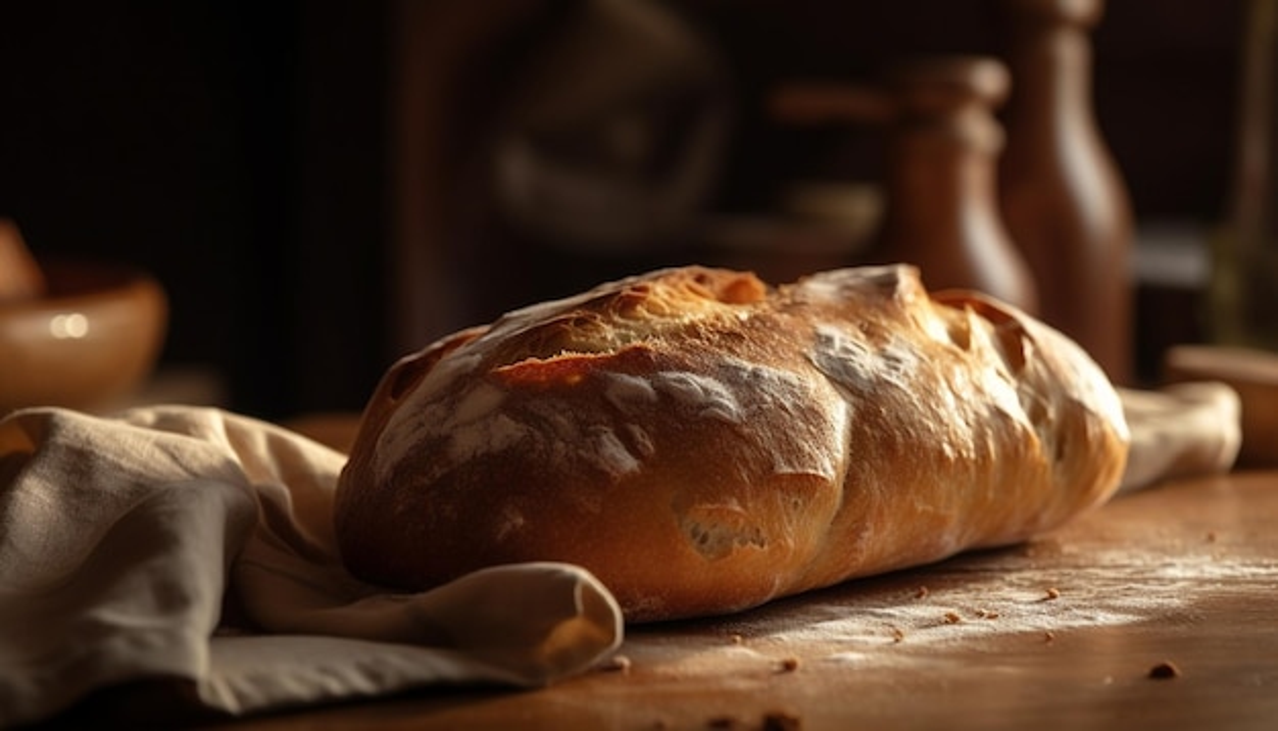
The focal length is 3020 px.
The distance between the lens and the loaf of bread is 38.1 inches.
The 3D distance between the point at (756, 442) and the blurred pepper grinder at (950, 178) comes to 20.7 inches.
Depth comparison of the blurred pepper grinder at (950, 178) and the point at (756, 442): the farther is the blurred pepper grinder at (950, 178).
